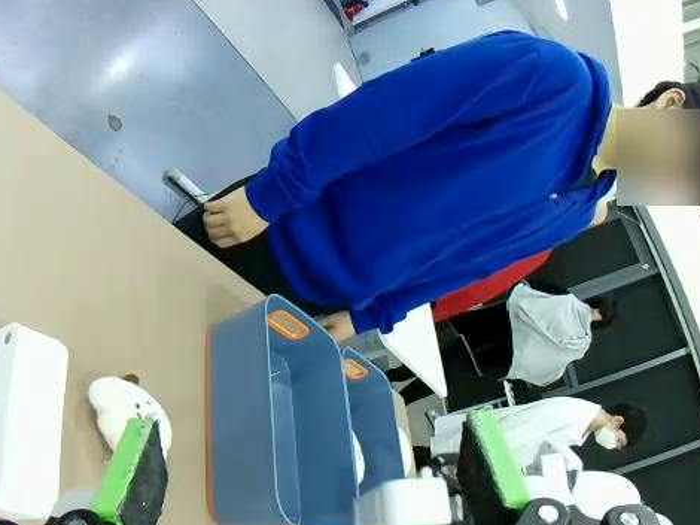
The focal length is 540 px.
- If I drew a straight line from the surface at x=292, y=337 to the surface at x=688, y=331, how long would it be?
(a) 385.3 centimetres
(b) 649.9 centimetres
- (a)
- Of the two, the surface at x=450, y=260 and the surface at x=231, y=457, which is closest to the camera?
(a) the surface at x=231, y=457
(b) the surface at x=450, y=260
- (a)
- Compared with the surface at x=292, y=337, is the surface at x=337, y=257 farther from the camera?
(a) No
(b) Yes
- (b)
